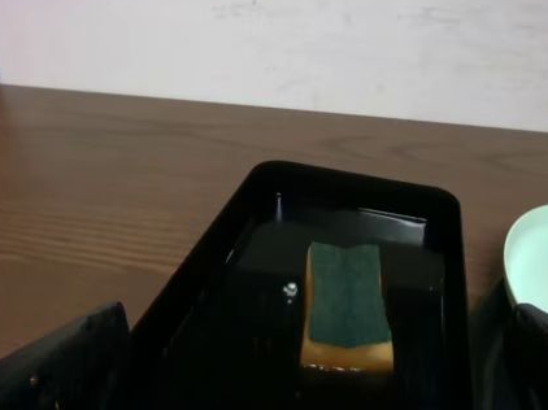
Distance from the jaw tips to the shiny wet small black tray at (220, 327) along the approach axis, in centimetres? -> 13.9 cm.
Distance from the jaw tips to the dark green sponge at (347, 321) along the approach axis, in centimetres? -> 12.4 cm.
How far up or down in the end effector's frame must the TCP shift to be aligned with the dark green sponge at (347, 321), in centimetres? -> Down 12.2 cm.
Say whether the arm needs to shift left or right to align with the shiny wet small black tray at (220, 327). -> Left.
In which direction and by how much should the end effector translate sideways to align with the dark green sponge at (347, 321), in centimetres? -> Right 1.9 cm.
